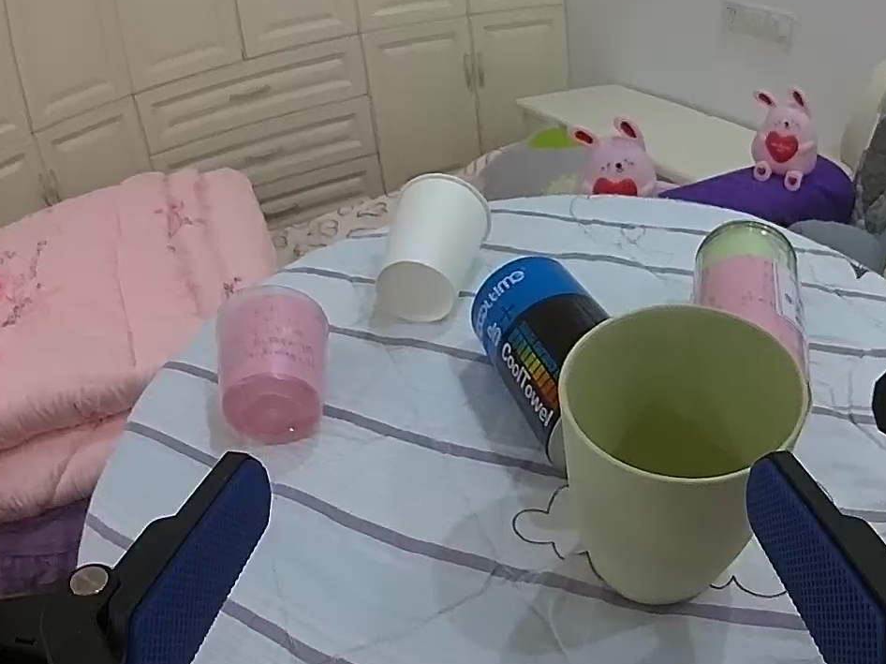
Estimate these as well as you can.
<question>Keeping the white paper cup @ (x=441, y=221) visible while masking the green cup @ (x=675, y=399), from which side of the image should a card slide in: left or right?</question>
<answer>right</answer>
<question>Were the green cup @ (x=675, y=399) and the white paper cup @ (x=441, y=221) swapped, would the camera then see the white paper cup @ (x=441, y=221) to the left or right of the green cup @ (x=675, y=399)?</question>
<answer>right</answer>
<question>Trimming the picture strip by strip from its top, does the white paper cup @ (x=441, y=221) survive longer than the green cup @ (x=675, y=399)?</question>
<answer>no</answer>
<question>A laser rangefinder at the camera fires one pulse that strikes both the green cup @ (x=675, y=399) and the white paper cup @ (x=441, y=221). Does the reflection off the green cup @ (x=675, y=399) come back later?</question>
<answer>no</answer>
<question>To stretch a string straight from the camera to one object, which needs the shorter string, the white paper cup @ (x=441, y=221) or the green cup @ (x=675, y=399)?</question>
<answer>the green cup</answer>
